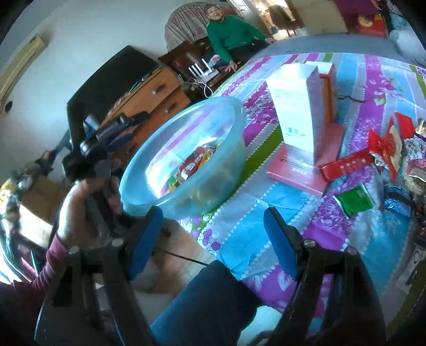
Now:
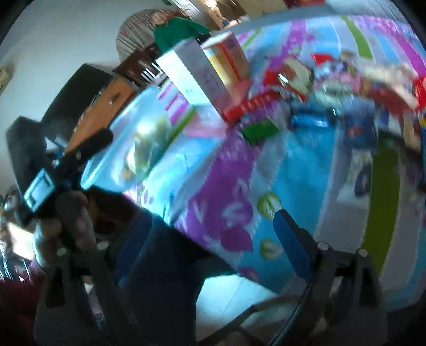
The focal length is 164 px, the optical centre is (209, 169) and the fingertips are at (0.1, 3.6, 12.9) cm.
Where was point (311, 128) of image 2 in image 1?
[396, 213]
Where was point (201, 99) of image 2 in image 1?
[303, 144]
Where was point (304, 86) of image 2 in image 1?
[398, 162]
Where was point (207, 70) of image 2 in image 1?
[321, 112]
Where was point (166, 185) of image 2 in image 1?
[242, 236]
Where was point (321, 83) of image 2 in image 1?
[414, 167]
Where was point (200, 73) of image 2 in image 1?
[317, 116]
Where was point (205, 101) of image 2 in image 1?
[308, 148]
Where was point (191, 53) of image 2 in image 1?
[316, 90]
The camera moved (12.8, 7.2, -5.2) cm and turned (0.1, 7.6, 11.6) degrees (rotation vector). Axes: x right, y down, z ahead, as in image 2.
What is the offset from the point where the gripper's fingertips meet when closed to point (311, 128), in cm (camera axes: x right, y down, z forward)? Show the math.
In image 1: (396, 213)
Lens distortion: too large to triangulate
Estimated depth ≈ 20.7 cm
Right of the camera ≈ 15.4 cm
Down from the camera ≈ -6.2 cm
Offset = (right, down, depth) − fingertips = (15.4, -6.2, 20.7) − (0.1, 3.6, 12.9) = (15.3, -9.8, 7.8) cm
Between the fingers? no
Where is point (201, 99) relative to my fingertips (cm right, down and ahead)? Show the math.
In image 1: (303, 144)
Lens distortion: too large to triangulate
Estimated depth ≈ 30.8 cm
Right of the camera ≈ -1.7 cm
Down from the camera ≈ -14.1 cm
Offset = (right, down, depth) − fingertips = (-1.7, -14.1, 30.8) − (0.1, 3.6, 12.9) = (-1.8, -17.7, 17.9) cm
Between the fingers? no
